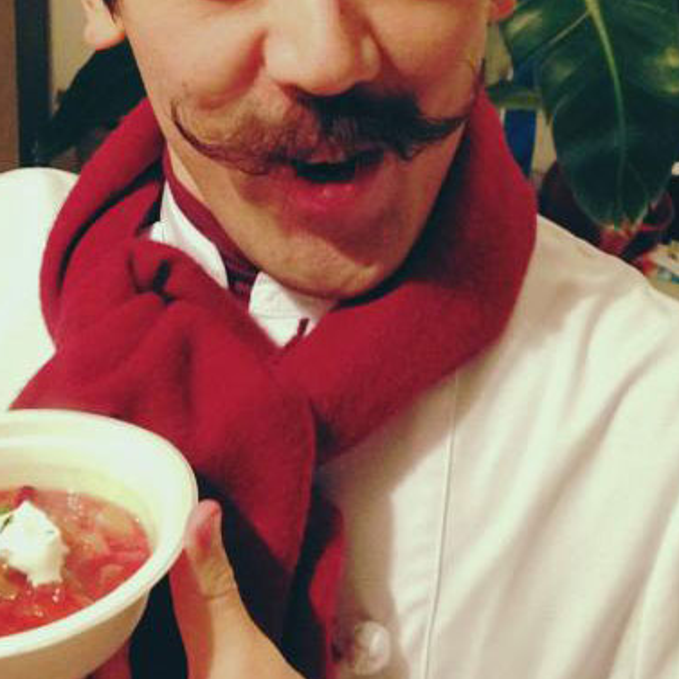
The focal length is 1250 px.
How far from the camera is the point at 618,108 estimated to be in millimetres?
1606

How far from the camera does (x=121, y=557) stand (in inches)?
25.8

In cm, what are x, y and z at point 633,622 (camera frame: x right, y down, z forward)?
(20, 20, 90)

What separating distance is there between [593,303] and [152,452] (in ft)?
1.35

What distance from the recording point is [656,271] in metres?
3.01

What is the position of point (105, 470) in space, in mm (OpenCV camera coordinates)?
(-134, 75, 717)

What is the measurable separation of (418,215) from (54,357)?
0.91ft

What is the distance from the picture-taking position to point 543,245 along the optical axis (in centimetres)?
101

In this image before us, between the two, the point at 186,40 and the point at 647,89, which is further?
the point at 647,89

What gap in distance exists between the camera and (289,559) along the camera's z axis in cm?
82

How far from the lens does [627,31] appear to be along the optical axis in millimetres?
1622

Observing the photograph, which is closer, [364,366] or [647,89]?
[364,366]

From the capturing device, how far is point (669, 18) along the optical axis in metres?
1.65

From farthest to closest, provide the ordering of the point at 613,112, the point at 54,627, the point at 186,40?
the point at 613,112
the point at 186,40
the point at 54,627

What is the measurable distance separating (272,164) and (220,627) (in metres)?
0.30

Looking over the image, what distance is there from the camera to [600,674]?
0.92 meters

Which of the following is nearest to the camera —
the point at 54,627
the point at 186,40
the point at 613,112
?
the point at 54,627

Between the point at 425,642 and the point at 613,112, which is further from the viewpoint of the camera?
the point at 613,112

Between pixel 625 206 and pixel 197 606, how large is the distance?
109 cm

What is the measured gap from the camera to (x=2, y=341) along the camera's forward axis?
1.05 meters

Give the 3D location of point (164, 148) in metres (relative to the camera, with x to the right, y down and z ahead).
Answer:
(-0.15, -0.16, 1.06)

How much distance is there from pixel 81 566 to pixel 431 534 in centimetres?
32

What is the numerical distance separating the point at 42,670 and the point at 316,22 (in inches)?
15.4
